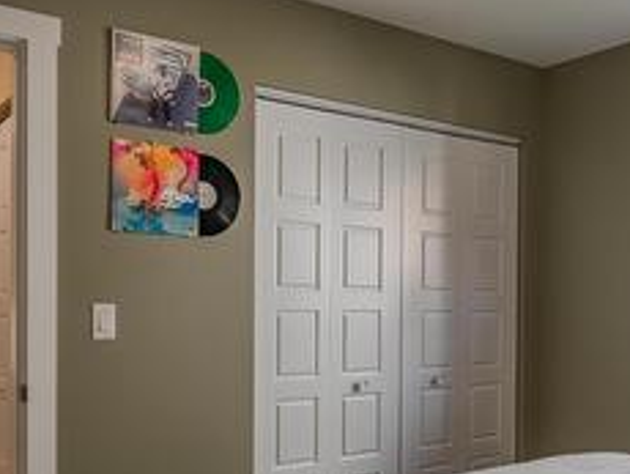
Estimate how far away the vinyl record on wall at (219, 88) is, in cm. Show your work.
Opposite edges: (213, 53), (210, 135)
True size ≈ 29.8 cm
Size in pixels = sqrt((213 - 210)^2 + (135 - 53)^2) = 82 px
Focal length ≈ 770 px
Distance from the camera = focal length * true size / size in pixels = 770 * 29.8 / 82 = 279.8 cm
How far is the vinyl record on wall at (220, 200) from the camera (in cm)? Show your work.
Opposite edges: (211, 154), (211, 237)
True size ≈ 30.2 cm
Size in pixels = 237 - 154 = 83 px
Distance from the camera = focal length * true size / size in pixels = 770 * 30.2 / 83 = 280.2 cm
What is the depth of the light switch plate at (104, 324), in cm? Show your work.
Opposite edges: (104, 302), (104, 341)
True size ≈ 13.1 cm
Size in pixels = 341 - 302 = 39 px
Distance from the camera = focal length * true size / size in pixels = 770 * 13.1 / 39 = 258.6 cm
